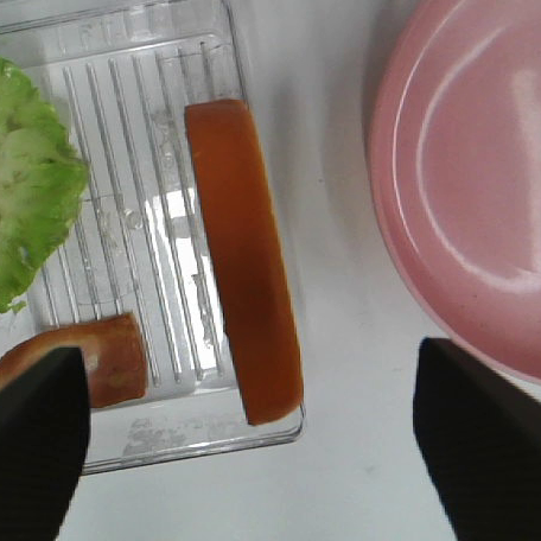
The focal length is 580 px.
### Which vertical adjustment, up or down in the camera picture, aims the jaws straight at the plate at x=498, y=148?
up

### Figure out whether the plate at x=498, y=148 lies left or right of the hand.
right

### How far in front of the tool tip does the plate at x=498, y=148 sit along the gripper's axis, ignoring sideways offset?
0.17 m

